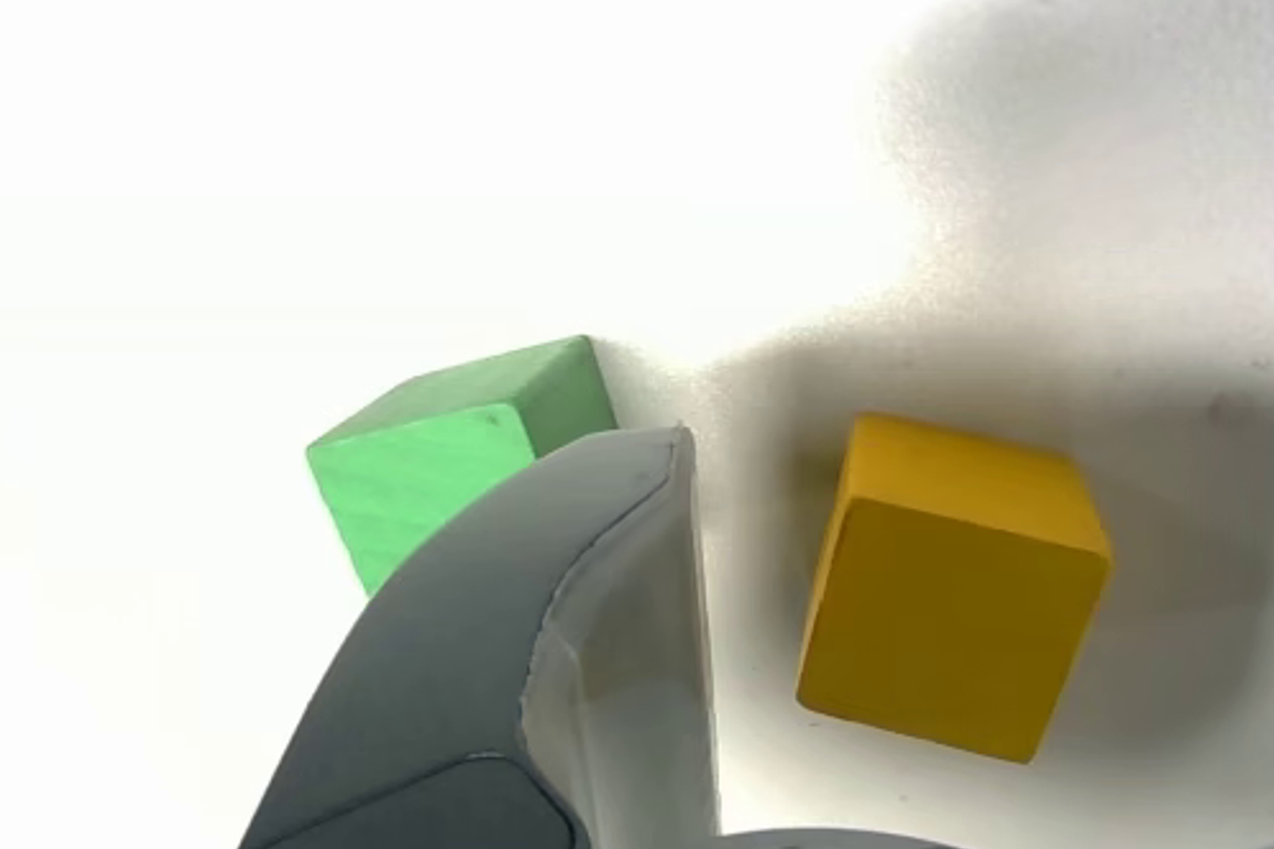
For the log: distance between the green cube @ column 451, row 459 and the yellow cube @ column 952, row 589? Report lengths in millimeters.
About 81 mm.

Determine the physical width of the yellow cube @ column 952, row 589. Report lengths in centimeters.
About 4.1 cm.

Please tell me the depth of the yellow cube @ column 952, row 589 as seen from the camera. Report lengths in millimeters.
About 152 mm.

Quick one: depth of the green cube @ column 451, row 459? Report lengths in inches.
About 6.3 in.

